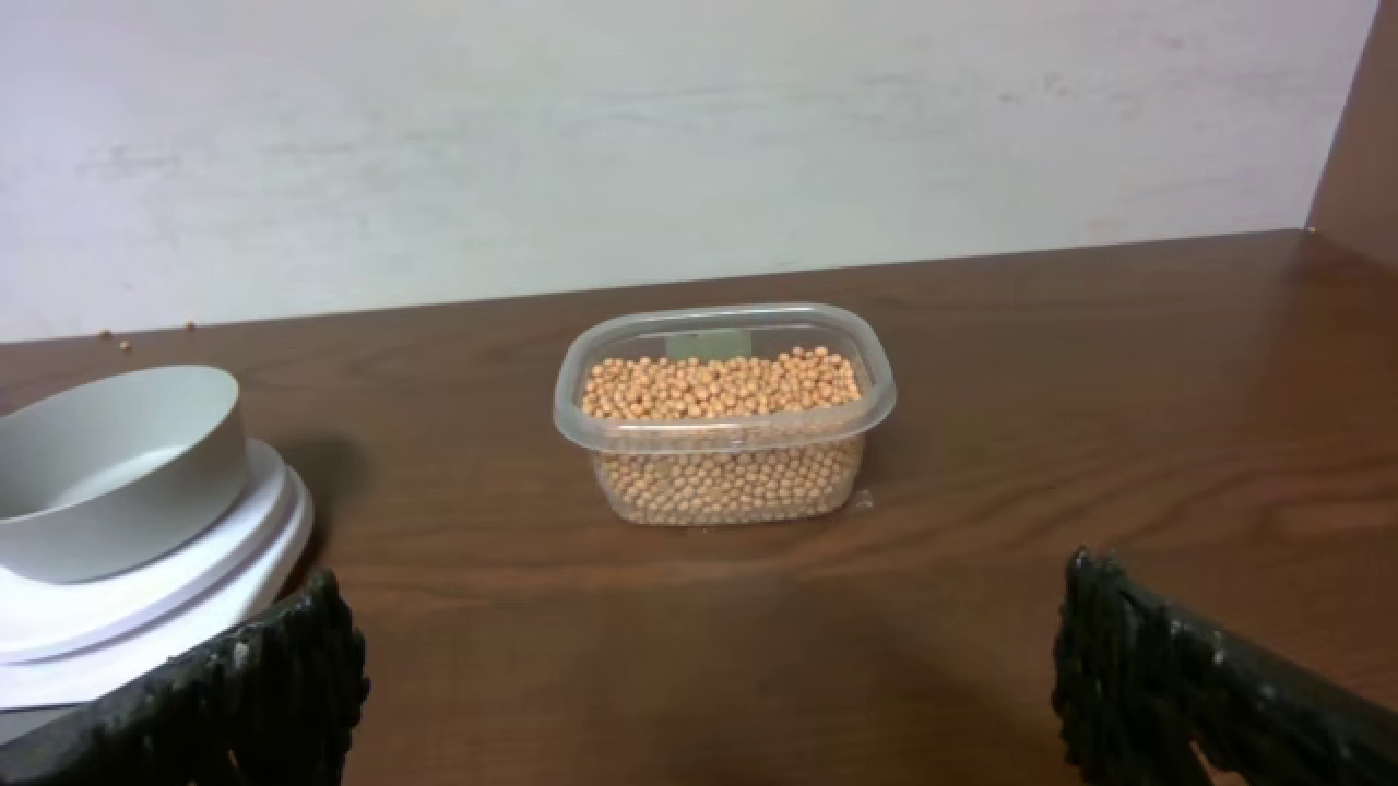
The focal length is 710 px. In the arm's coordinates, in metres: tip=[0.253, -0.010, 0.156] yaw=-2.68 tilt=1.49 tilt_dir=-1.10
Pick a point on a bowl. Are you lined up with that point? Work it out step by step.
Bowl: at (123, 455)
Where the gripper would land, going straight down: below the image
Gap right in the image ≈ -0.302 m
Gap up in the image ≈ 0.230 m
Image right, in the arm's axes = (cos(yaw), sin(yaw)) = (cos(-2.68), sin(-2.68)) = (-0.895, -0.445)
Image up, in the arm's axes = (-sin(yaw), cos(yaw)) = (0.445, -0.895)
Move = gap right × image right + gap up × image up = -0.302 × (-0.895, -0.445) + 0.230 × (0.445, -0.895) = (0.373, -0.071) m
Goal = tip + move = (0.253, -0.010) + (0.373, -0.071) = (0.626, -0.081) m
Distance to move = √(0.373² + (-0.071)²) = 0.380 m
Lined up (within 0.02 m)? 0.380 ≥ 0.02, so no
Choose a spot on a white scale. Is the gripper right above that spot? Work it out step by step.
White scale: at (90, 632)
Where the gripper would land, going straight down: below the image
Gap right in the image ≈ -0.253 m
Gap up in the image ≈ 0.131 m
Image right, in the arm's axes = (cos(yaw), sin(yaw)) = (cos(-2.68), sin(-2.68)) = (-0.895, -0.445)
Image up, in the arm's axes = (-sin(yaw), cos(yaw)) = (0.445, -0.895)
Move = gap right × image right + gap up × image up = -0.253 × (-0.895, -0.445) + 0.131 × (0.445, -0.895) = (0.285, -0.005) m
Goal = tip + move = (0.253, -0.010) + (0.285, -0.005) = (0.538, -0.015) m
Distance to move = √(0.285² + (-0.005)²) = 0.285 m
Lined up (within 0.02 m)? 0.285 ≥ 0.02, so no
